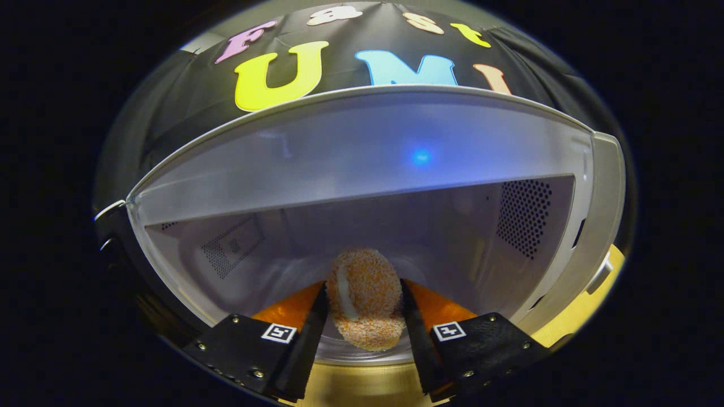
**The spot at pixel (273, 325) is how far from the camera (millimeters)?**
I'd estimate 60mm.

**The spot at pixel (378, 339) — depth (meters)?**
It's 0.09m away.

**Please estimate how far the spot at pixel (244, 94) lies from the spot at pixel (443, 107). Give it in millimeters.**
They're about 611mm apart.

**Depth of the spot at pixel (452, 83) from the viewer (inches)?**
Around 16in.

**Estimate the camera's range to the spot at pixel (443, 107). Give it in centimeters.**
Somewhere near 7cm.

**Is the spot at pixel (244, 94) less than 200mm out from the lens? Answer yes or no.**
no

